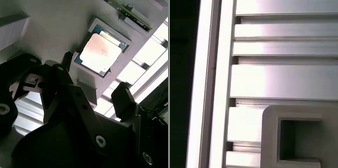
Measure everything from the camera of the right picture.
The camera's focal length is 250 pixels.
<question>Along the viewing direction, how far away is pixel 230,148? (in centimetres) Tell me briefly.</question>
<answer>The range from the camera to pixel 230,148 is 21.6 centimetres.</answer>
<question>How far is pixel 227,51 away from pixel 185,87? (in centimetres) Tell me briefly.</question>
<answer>The real-world distance between pixel 227,51 and pixel 185,87 is approximately 84.3 centimetres.</answer>
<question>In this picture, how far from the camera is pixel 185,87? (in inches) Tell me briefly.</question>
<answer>Pixel 185,87 is at a depth of 40.3 inches.</answer>
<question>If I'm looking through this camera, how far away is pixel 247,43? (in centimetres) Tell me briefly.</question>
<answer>Pixel 247,43 has a depth from the camera of 22.4 centimetres.</answer>
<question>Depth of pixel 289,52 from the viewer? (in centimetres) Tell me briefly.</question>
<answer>The camera is separated from pixel 289,52 by 21.7 centimetres.</answer>
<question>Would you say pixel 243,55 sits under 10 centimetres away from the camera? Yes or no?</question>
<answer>No.</answer>
